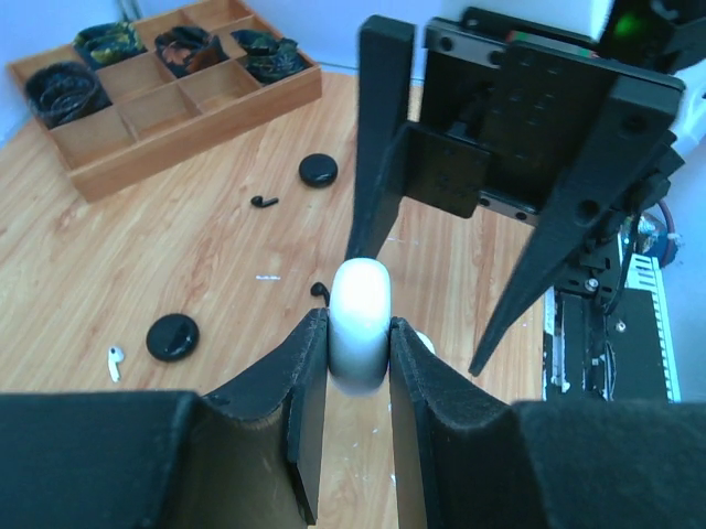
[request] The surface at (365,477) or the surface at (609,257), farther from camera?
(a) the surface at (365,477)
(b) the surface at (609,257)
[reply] b
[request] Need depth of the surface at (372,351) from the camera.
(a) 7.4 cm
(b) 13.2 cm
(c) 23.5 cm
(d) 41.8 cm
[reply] b
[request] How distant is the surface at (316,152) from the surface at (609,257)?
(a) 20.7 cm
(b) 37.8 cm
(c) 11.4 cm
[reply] b
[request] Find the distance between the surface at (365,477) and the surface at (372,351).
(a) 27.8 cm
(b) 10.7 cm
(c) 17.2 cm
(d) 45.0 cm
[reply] a
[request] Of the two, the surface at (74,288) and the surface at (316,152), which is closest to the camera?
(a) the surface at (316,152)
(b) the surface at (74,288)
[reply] b
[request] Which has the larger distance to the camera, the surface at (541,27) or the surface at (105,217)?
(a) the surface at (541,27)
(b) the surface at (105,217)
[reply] b
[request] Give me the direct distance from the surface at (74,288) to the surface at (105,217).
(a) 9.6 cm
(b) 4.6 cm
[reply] a
